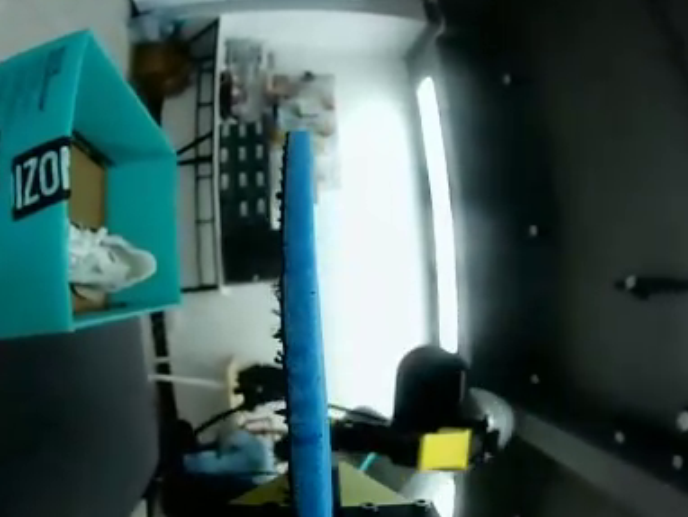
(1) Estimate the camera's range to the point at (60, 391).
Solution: 0.398 metres
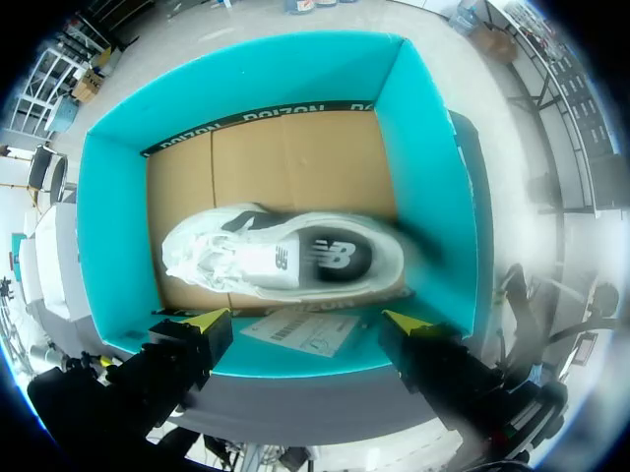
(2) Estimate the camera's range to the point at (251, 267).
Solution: 0.190 metres
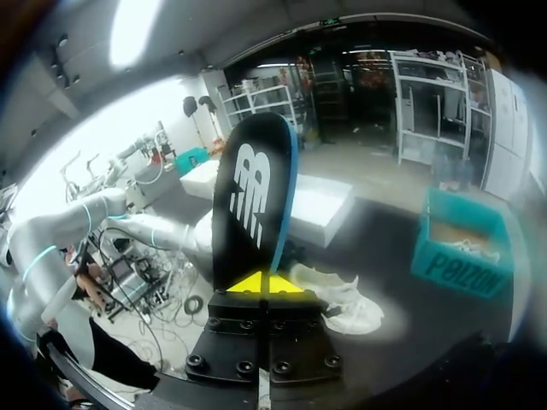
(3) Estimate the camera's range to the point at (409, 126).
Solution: 1.932 metres
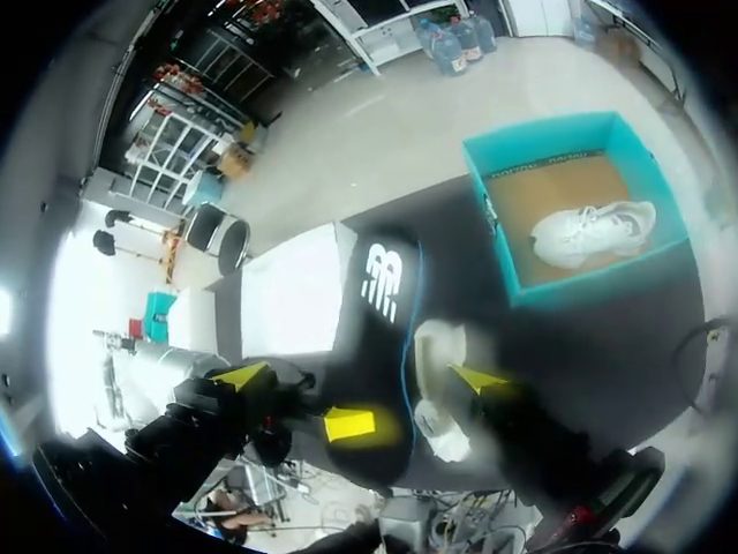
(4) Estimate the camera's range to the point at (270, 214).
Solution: 2.202 metres
